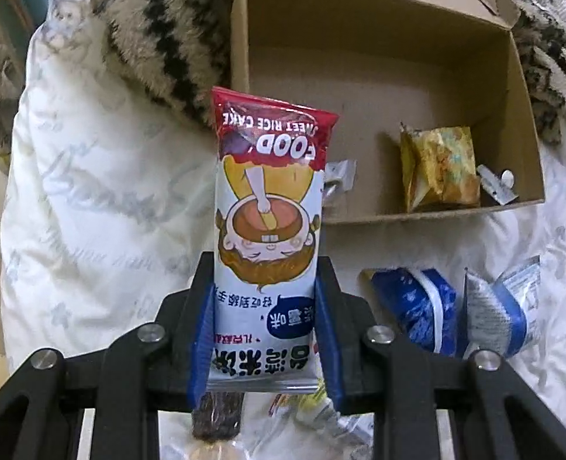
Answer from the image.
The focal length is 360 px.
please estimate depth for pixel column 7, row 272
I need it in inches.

About 10.1 in from the camera.

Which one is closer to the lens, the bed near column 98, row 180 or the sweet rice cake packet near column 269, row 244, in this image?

The sweet rice cake packet is closer to the camera.

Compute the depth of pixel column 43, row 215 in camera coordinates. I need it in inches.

It's about 10.9 in away.

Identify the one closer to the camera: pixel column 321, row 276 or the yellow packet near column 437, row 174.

Pixel column 321, row 276.

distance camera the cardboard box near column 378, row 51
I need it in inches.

Close to 13.4 in.

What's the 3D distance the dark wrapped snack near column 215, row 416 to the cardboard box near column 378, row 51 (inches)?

14.8 in

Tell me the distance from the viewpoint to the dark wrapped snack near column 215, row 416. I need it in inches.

Roughly 9.5 in.

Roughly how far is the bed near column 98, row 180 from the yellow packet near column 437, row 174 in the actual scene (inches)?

The distance is about 12.4 in.

